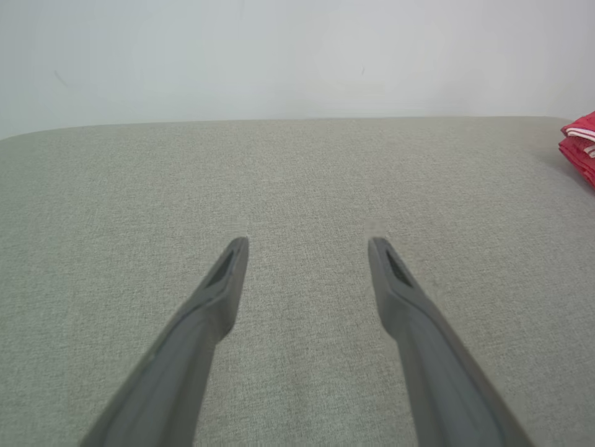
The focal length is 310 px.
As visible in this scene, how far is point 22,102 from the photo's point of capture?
52.2 centimetres

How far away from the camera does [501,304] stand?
0.236 m

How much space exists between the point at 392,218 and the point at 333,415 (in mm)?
173

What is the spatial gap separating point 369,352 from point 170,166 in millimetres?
274

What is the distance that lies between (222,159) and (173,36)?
31.8 cm

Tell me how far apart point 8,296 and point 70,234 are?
6.2 cm

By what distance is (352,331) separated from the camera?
21.3 centimetres

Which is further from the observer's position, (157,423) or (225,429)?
(225,429)

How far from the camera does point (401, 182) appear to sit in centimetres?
32.7

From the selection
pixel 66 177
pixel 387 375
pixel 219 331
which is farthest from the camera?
pixel 66 177

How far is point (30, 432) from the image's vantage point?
0.539 ft

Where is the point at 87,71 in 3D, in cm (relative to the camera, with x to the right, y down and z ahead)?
(-36.6, -26.4, 51.0)

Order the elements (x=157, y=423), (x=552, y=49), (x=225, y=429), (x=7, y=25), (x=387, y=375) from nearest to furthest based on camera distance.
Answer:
(x=157, y=423), (x=225, y=429), (x=387, y=375), (x=7, y=25), (x=552, y=49)

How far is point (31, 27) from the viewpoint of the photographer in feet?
1.488

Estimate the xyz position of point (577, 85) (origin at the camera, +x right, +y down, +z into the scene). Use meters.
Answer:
(0.717, -0.353, 0.715)

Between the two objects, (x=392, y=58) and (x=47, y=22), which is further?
(x=392, y=58)

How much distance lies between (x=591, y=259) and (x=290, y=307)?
29.3 centimetres

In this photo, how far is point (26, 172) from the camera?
1.066 ft

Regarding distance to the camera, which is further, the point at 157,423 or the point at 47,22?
the point at 47,22

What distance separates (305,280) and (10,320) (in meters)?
0.206

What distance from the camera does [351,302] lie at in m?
0.227

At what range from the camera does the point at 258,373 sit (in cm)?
19.2

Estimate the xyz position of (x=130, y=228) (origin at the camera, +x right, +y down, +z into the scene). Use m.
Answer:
(-0.144, 0.004, 0.262)
